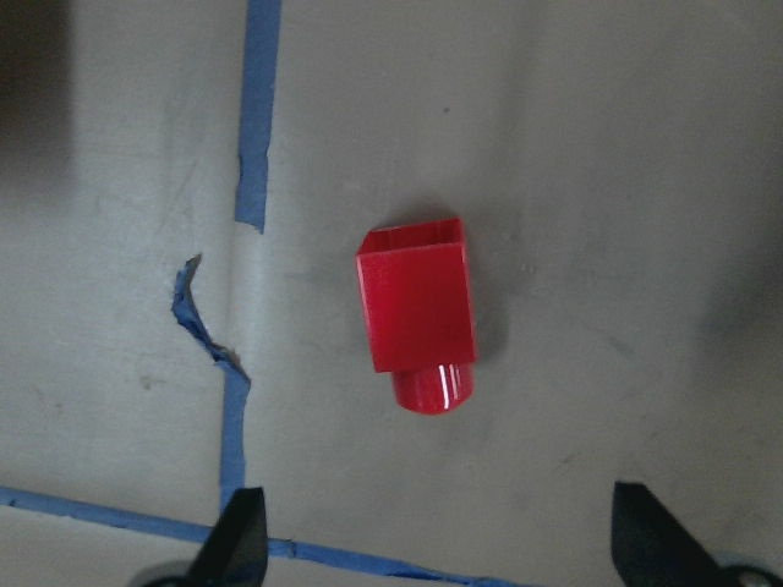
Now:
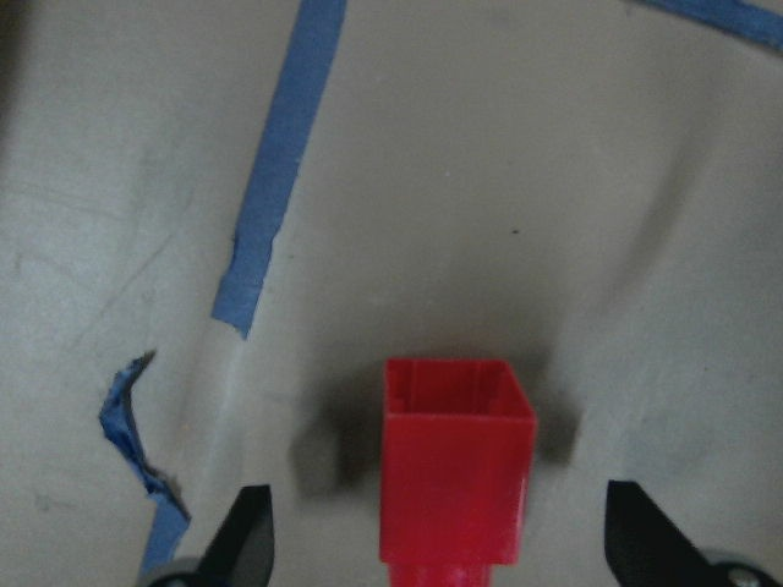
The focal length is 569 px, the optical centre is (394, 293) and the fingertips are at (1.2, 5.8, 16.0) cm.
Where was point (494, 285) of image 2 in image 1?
[436, 157]
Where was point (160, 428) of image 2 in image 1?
[216, 312]
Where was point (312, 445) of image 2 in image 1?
[328, 309]
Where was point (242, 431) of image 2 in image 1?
[274, 306]
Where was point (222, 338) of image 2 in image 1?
[245, 235]
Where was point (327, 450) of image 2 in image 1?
[340, 311]
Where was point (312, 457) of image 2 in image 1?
[330, 319]
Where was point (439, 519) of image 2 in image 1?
[413, 331]
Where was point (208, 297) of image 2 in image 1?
[230, 205]
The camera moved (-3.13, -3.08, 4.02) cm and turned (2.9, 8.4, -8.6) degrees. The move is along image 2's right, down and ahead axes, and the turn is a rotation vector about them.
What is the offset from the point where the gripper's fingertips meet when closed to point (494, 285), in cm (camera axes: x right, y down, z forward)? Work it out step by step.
In image 1: (436, 157)
Lens distortion: small
Corrected for the turn = (436, 157) rotated by (-2.9, -8.4, 8.6) degrees = (370, 189)
Parallax in x = 370 - 494 = -124 px
Pixels from centre = 370 - 394 = -24 px
Depth = (focal length * move right - pixels from centre * move ahead) / parallax = (569 * (-3.13) - (-24) * 4.02) / (-124) = (-1780.97 - (-96.48)) / (-124) = -1684.49 / (-124) = 13.6 cm
Right of the camera = (x - centre x) * depth / focal length = (494 - 394) * 13.6 / 569 = 2.4 cm
Down from the camera = (y - centre y) * depth / focal length = (285 - 293) * 13.6 / 569 = -0.2 cm
Offset = (right, down, depth) - fingertips = (2.4, -0.2, 13.6) - (1.2, 5.8, 16.0) = (1.2, -6.0, -2.4) cm
Would the fingertips close on that exact spot? no
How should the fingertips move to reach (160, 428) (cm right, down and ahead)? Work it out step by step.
In image 1: (216, 312)
Lens distortion: small
Corrected for the turn = (216, 312) rotated by (-2.9, -8.4, 8.6) degrees = (116, 308)
Parallax in y = 308 - 428 = -120 px
Pixels from centre = 308 - 293 = 15 px
Depth = (focal length * move down - pixels from centre * move ahead) / parallax = (569 * (-3.08) - 15 * 4.02) / (-120) = (-1752.52 - 60.3) / (-120) = -1812.82 / (-120) = 15.1 cm
Right of the camera = (x - centre x) * depth / focal length = (160 - 394) * 15.1 / 569 = -6.2 cm
Down from the camera = (y - centre y) * depth / focal length = (428 - 293) * 15.1 / 569 = 3.6 cm
Offset = (right, down, depth) - fingertips = (-6.2, 3.6, 15.1) - (1.2, 5.8, 16.0) = (-7.4, -2.2, -0.9) cm
Would the fingertips close on that exact spot? no
